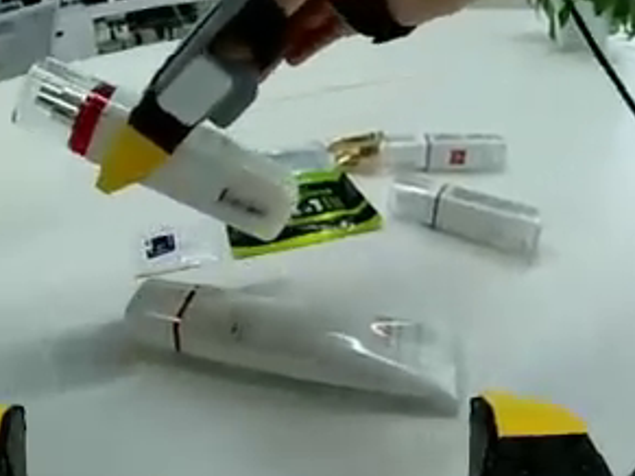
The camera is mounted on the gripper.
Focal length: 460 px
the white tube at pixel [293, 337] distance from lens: 23.8 cm.
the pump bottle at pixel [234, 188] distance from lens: 25.1 cm.
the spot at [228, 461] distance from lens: 20.2 cm.
